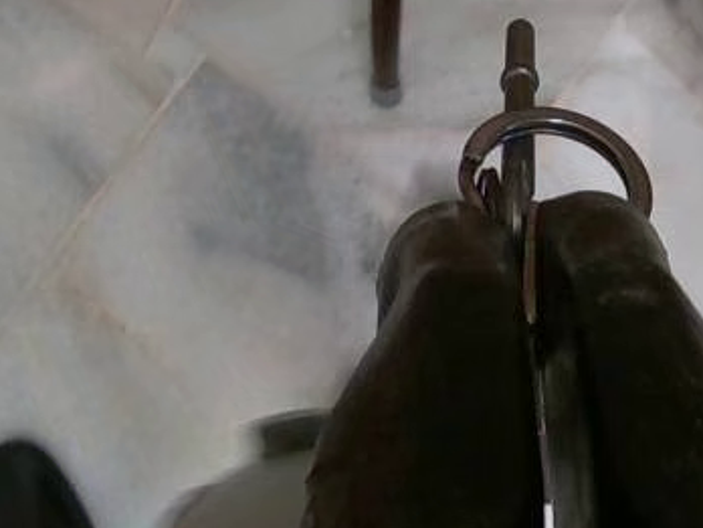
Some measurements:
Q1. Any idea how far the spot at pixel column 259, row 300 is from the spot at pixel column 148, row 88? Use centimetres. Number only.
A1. 19.3

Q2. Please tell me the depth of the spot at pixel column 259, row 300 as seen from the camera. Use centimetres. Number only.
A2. 66.5

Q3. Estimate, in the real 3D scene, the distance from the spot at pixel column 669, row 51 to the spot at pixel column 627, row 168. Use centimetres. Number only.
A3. 56.8

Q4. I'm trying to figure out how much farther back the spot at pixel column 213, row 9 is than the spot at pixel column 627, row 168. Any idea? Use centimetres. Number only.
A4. 54.4

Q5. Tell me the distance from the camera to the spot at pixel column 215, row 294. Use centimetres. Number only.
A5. 66.9

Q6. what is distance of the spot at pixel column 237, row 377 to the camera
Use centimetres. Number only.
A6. 66.9

